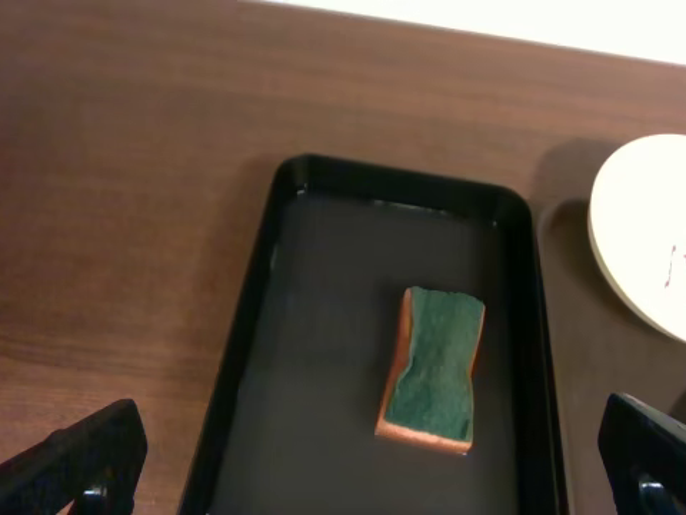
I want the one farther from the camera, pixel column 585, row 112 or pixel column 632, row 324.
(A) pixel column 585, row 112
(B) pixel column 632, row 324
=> (A) pixel column 585, row 112
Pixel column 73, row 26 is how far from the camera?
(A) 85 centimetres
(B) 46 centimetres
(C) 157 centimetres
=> (B) 46 centimetres
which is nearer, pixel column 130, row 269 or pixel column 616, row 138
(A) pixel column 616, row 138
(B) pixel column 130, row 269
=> (B) pixel column 130, row 269
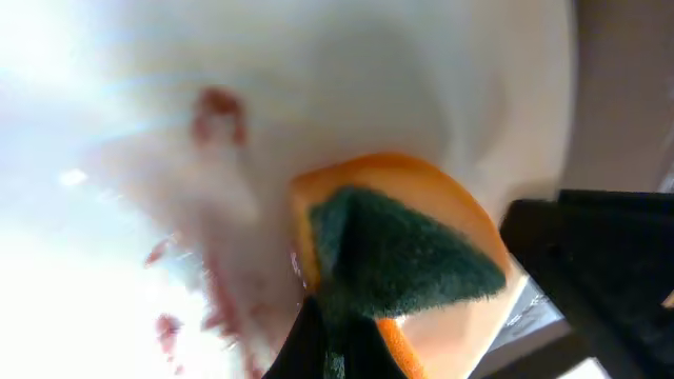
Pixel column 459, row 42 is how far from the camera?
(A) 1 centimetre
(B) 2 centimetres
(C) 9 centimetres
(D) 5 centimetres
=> (C) 9 centimetres
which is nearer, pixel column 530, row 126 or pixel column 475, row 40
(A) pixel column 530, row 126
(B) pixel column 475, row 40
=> (B) pixel column 475, row 40
